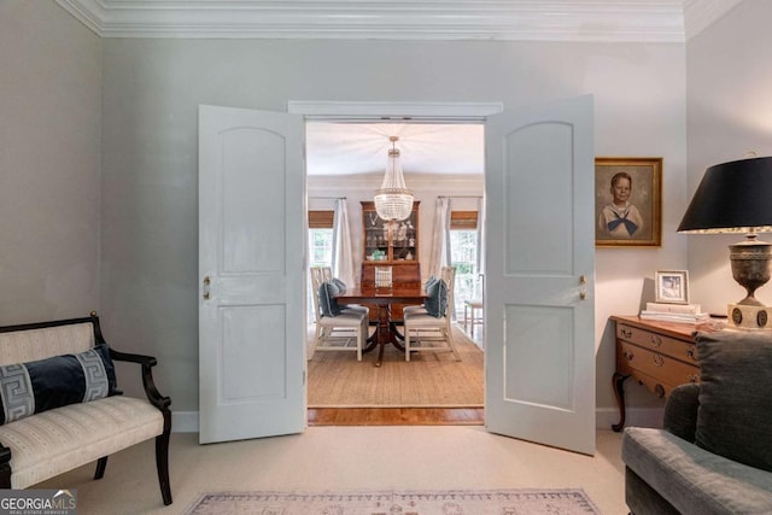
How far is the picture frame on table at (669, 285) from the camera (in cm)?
226.8
